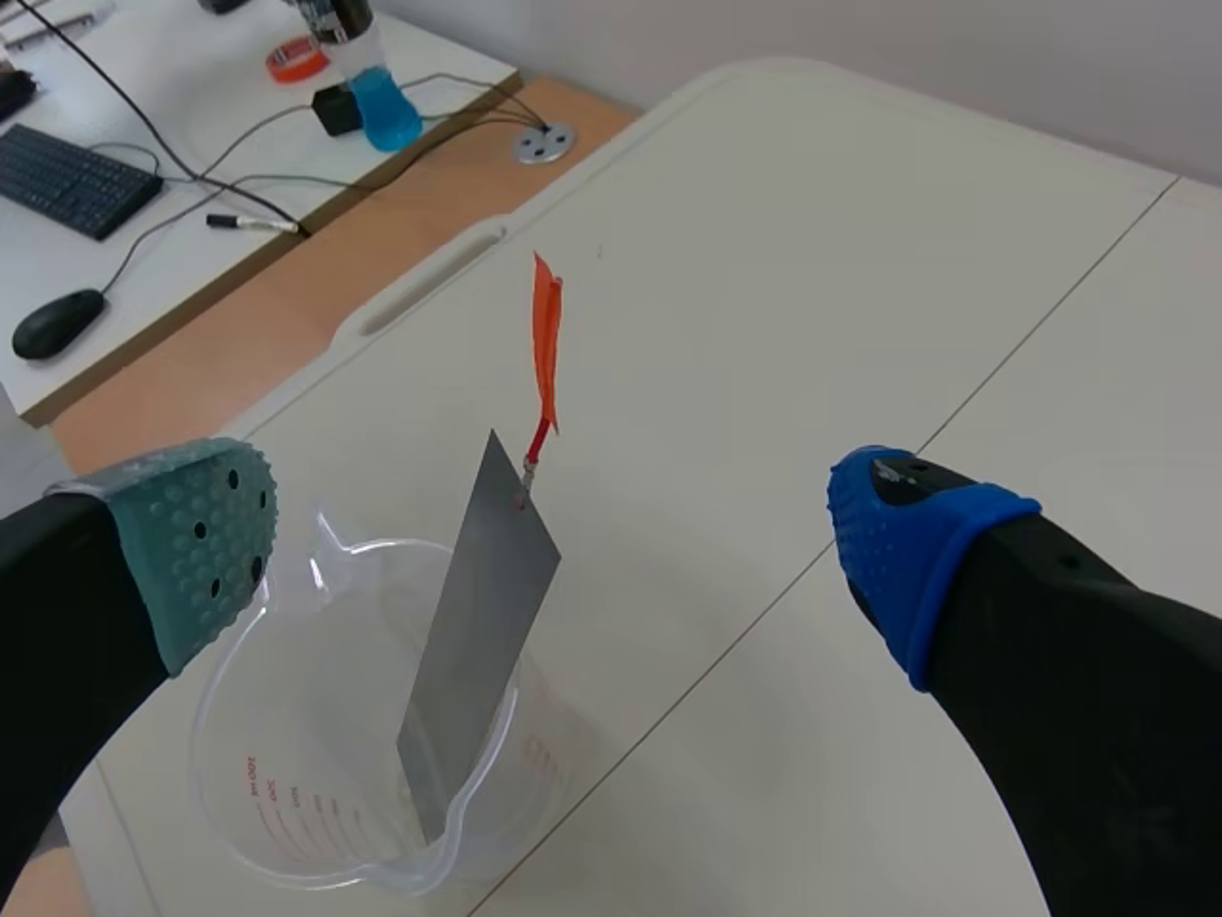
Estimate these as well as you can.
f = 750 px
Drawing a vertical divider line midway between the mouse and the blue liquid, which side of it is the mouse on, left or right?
left
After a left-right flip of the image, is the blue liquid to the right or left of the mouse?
left
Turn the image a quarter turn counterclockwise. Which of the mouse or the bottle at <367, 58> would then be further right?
the mouse
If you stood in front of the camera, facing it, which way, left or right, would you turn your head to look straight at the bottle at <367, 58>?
right
